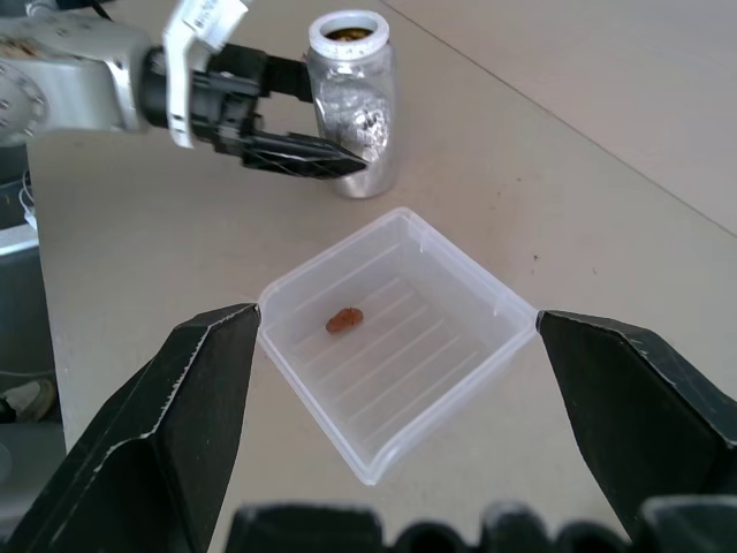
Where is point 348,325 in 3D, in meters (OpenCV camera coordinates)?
(-0.009, 0.029, 0.269)

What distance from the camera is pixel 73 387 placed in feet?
0.85

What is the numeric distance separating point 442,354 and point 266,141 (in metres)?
0.16

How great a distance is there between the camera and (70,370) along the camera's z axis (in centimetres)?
26.5

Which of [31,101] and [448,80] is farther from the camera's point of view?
[448,80]

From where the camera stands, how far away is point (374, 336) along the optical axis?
0.27m

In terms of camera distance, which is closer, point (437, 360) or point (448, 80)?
point (437, 360)

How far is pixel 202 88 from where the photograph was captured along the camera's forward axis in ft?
0.82

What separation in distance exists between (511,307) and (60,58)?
0.27 m

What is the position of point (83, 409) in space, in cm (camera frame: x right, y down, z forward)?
(-15.5, 7.4, 25.1)

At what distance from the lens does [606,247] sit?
0.970 feet

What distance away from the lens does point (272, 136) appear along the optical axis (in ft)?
0.87

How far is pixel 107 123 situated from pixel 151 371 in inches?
9.76

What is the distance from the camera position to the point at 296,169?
0.28 meters

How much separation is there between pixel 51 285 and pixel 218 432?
0.960 ft

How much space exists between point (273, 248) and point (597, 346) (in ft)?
0.84

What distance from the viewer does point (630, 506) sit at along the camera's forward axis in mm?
74

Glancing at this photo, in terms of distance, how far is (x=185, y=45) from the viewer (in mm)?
236

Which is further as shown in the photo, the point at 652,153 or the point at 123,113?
the point at 652,153

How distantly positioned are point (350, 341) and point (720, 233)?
251 mm

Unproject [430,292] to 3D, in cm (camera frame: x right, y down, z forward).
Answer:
(4.1, 0.9, 28.4)
